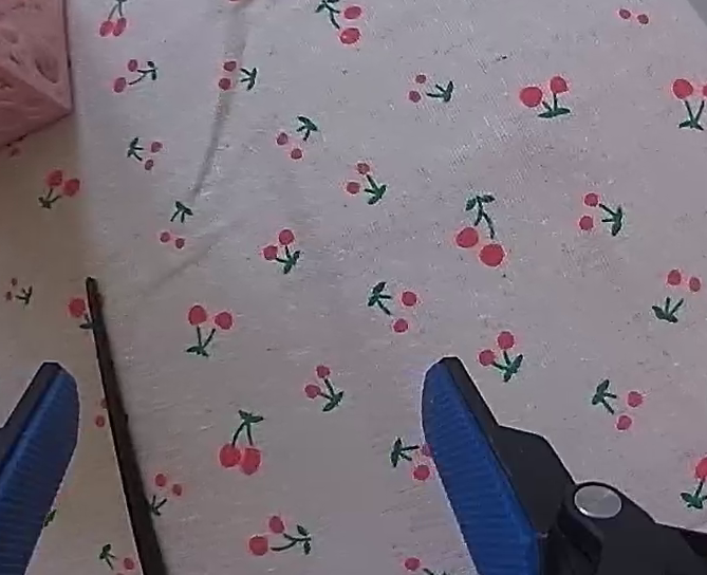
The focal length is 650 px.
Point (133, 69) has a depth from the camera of 204 mm.
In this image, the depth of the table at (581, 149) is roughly 163 mm.
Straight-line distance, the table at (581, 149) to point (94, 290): 151 mm.
